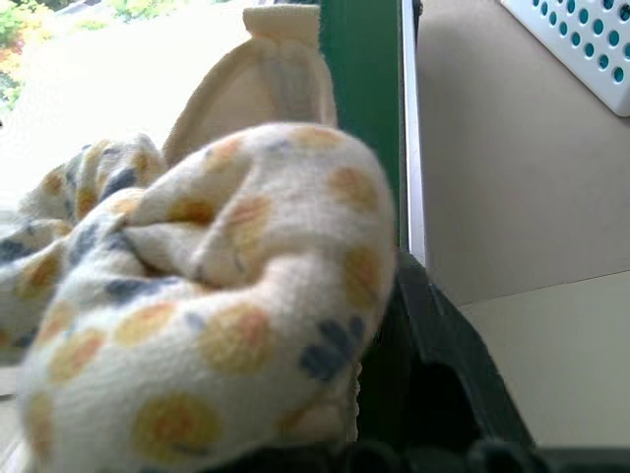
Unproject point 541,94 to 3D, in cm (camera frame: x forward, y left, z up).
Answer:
(26.2, -15.4, 9.8)

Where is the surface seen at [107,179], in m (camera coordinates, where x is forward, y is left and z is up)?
(0.075, 0.041, 0.011)

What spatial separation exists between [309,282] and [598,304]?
179 mm

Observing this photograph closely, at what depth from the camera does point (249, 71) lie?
0.093 metres

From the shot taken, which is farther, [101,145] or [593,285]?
[593,285]

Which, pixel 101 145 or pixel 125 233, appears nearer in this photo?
pixel 125 233

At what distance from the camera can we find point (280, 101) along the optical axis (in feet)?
0.310

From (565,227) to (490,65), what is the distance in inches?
5.88

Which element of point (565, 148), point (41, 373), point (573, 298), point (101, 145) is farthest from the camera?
point (565, 148)

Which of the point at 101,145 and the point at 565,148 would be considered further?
the point at 565,148

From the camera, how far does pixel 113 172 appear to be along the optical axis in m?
0.076

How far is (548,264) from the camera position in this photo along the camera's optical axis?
0.193m

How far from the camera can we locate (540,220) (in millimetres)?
208

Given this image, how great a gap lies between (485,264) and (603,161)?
0.102m

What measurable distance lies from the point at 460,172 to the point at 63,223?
0.213m

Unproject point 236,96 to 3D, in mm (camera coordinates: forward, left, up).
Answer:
(96, 19, 35)

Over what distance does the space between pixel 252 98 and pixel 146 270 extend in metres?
0.054

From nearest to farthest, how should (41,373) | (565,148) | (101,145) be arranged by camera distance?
1. (41,373)
2. (101,145)
3. (565,148)

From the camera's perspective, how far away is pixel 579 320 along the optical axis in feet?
0.577

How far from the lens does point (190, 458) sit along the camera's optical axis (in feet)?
0.169

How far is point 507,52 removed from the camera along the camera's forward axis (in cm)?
29.3

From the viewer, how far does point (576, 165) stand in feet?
0.736

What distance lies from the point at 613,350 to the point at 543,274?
42 millimetres
